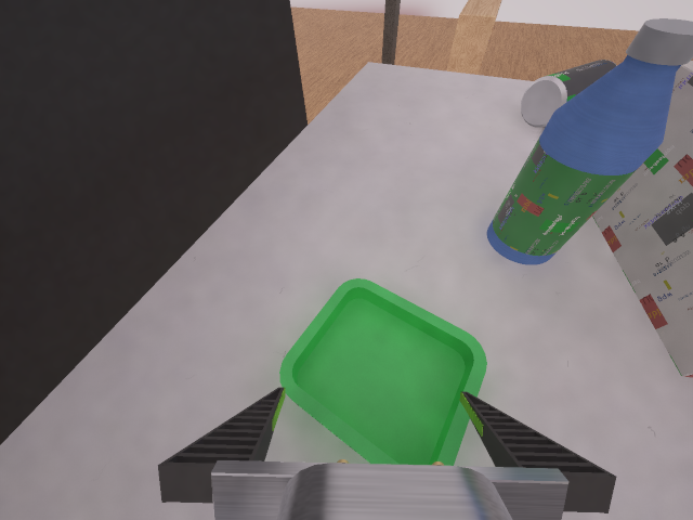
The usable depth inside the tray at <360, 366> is 2 centimeters.
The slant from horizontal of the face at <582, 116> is 60°.
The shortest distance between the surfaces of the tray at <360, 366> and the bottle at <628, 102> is 11 centimeters.
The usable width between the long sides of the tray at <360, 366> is 9 centimeters.
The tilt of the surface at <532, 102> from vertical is 0°.
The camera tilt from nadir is 36°.
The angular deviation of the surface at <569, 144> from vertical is 0°.
